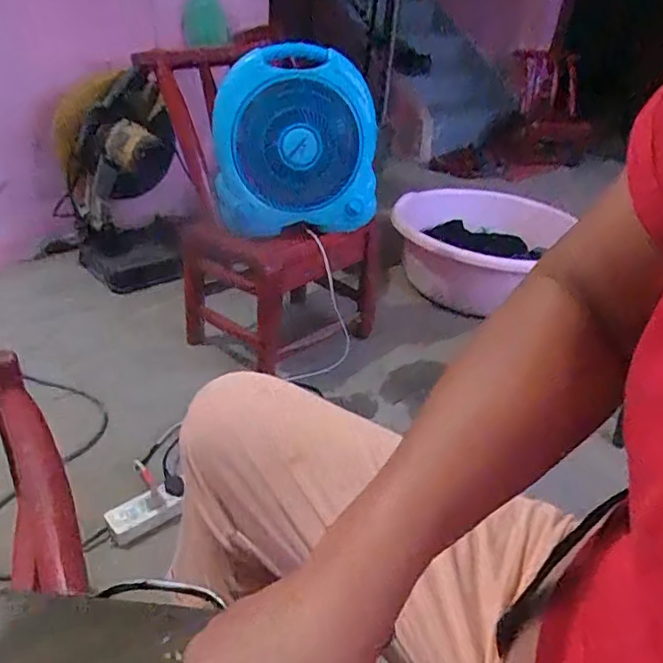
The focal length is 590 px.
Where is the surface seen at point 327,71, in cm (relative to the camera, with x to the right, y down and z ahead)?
(-0.8, -54.5, 122.7)

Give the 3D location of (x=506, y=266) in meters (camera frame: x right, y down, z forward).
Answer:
(0.490, -0.181, 1.636)

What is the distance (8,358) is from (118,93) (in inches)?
43.34

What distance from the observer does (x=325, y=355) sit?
1369mm

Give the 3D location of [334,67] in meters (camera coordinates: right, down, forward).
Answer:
(0.007, -0.561, 1.243)

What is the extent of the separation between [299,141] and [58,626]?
1.043 metres

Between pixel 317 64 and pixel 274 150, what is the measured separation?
193mm

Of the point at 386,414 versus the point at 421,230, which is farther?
the point at 421,230

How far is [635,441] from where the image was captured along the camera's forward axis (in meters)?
0.265

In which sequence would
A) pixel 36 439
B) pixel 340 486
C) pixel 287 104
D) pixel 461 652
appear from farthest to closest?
pixel 287 104 > pixel 36 439 > pixel 340 486 > pixel 461 652

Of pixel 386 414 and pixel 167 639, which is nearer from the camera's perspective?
pixel 167 639

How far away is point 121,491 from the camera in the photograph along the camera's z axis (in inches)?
45.02

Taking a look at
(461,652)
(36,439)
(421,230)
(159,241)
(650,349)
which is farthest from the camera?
(421,230)

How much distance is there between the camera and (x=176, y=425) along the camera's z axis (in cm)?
115.0

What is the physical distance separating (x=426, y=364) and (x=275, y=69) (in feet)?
2.381

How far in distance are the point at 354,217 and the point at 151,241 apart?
0.608 metres

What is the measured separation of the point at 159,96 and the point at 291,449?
1.376 meters

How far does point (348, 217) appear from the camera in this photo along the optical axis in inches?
53.08

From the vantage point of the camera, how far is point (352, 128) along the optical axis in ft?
4.370

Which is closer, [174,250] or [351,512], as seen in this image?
[351,512]

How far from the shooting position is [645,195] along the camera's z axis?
26.7 centimetres

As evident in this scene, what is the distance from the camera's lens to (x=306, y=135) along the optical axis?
1.242 m

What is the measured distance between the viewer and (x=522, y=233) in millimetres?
2120
